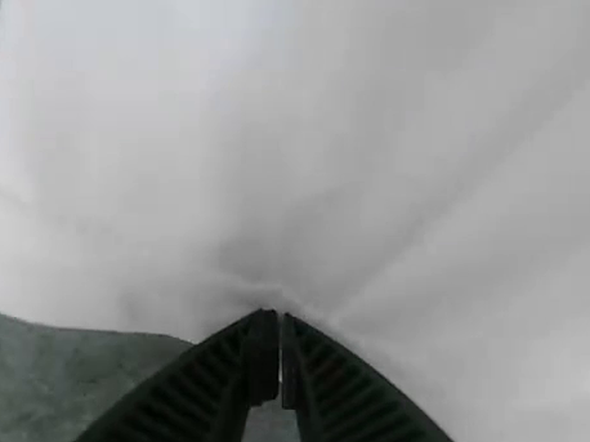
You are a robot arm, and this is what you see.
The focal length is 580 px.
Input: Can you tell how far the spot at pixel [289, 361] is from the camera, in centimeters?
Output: 11.8
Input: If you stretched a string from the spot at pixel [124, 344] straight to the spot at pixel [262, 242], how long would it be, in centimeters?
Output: 4.7
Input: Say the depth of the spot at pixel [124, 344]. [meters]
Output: 0.148
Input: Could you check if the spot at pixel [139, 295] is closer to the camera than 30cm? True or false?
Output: true
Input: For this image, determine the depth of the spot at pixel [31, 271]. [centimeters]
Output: 14.2
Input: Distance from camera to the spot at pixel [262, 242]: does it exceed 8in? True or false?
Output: false
